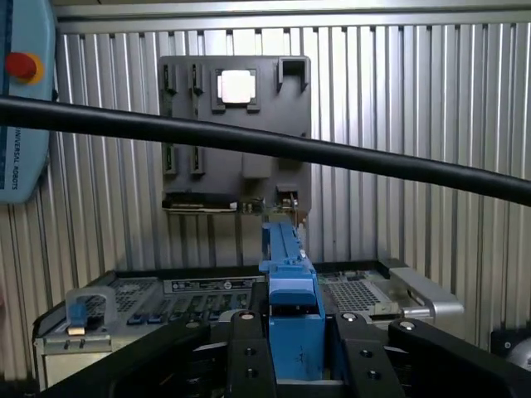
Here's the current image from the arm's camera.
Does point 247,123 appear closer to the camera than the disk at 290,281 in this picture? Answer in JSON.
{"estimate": false}
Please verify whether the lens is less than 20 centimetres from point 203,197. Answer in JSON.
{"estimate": false}
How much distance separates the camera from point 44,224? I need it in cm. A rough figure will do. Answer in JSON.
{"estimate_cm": 46}
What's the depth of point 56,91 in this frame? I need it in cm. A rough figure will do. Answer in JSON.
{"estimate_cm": 44}
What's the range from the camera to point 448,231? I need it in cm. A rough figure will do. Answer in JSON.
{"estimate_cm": 48}
